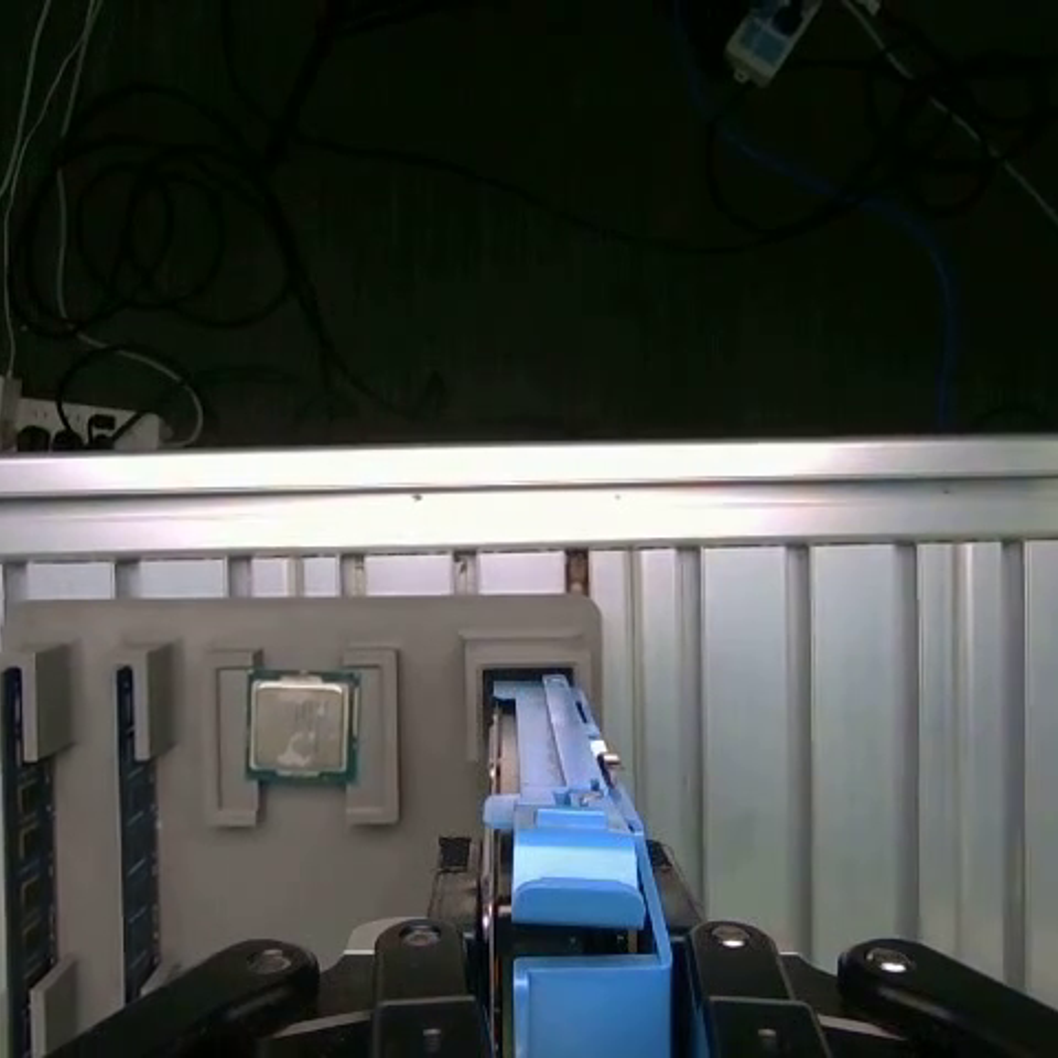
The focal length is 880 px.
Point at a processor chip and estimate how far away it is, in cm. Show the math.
Position in the image: (298, 710)
Endpoints: (247, 725), (353, 728)
Apparent size = sqrt((353 - 247)^2 + (728 - 725)^2) = 106 px
True size ≈ 3.5 cm
Distance from the camera = focal length * true size / apparent size = 880 * 3.5 / 106 = 29.1 cm
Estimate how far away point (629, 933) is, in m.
0.122
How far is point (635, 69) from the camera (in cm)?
113.1
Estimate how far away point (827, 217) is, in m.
1.148
